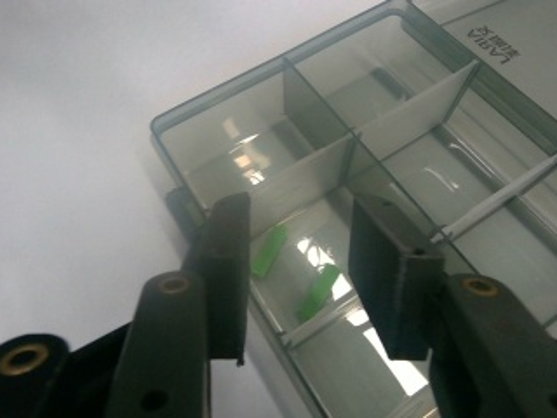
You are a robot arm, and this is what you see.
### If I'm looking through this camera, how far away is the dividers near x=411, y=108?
around 153 mm

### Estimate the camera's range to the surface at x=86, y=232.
around 175 mm

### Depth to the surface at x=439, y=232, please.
around 124 mm

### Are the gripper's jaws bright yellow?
No, they're black.

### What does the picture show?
Dark gripper jaws are over a clear plastic compartment box that holds two small green pieces, on a pale surface.

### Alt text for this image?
A black gripper reaches over a clear divided box with small green pieces inside.

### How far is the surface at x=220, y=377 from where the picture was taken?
around 147 mm

